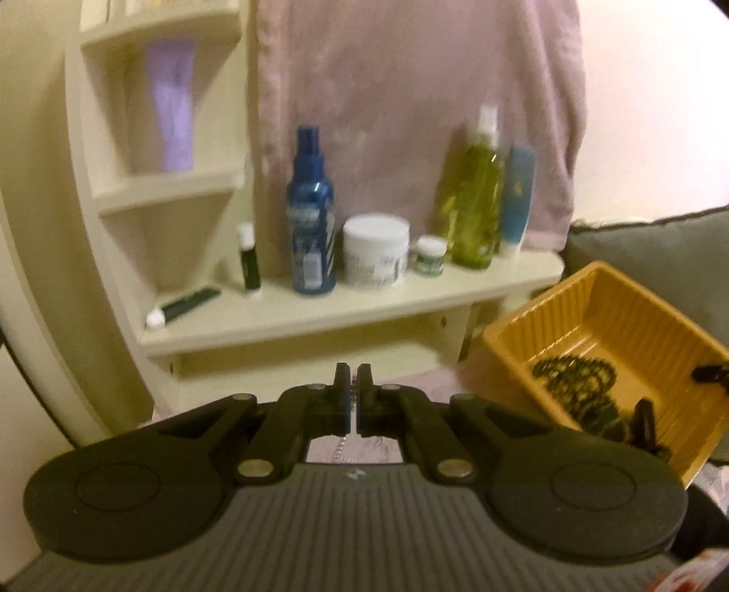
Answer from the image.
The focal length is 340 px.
point x=331, y=324 distance from viewpoint = 0.29 meters
point x=182, y=53 distance from viewpoint = 0.19 meters
point x=284, y=298 distance from viewpoint = 0.31 meters
point x=574, y=360 distance from viewpoint = 0.32 meters
point x=392, y=310 distance from viewpoint = 0.31 meters
point x=341, y=67 distance from viewpoint = 0.26 meters
depth at point x=102, y=375 = 0.35 meters
